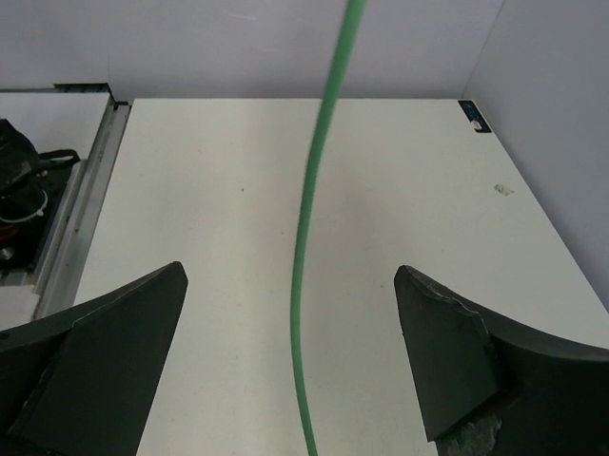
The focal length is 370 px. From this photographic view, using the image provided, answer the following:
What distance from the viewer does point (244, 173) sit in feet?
2.002

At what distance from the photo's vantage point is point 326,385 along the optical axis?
0.417 metres

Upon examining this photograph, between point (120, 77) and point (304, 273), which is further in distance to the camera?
point (120, 77)

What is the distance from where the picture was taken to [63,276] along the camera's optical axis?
1.579 ft

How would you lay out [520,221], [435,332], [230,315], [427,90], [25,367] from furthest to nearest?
1. [427,90]
2. [520,221]
3. [230,315]
4. [435,332]
5. [25,367]

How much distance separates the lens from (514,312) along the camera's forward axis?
1.605ft

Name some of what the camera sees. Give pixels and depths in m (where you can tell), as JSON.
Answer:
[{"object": "thin green cord", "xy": [305, 210]}, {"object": "white table", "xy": [190, 190], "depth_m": 0.580}]

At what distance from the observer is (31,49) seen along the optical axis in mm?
654

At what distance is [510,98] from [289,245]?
1.671 ft

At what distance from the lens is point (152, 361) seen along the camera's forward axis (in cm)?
12.0

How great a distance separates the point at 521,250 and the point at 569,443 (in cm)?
56.9

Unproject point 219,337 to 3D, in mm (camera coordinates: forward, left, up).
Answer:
(442, 102, -124)

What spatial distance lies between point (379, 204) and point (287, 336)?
0.261 m

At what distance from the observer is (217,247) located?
519 millimetres

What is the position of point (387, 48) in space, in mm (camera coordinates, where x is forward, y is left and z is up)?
(721, -162, 360)

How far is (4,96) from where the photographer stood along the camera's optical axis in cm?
68.6

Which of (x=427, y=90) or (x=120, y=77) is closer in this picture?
(x=120, y=77)

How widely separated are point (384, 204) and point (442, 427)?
506mm
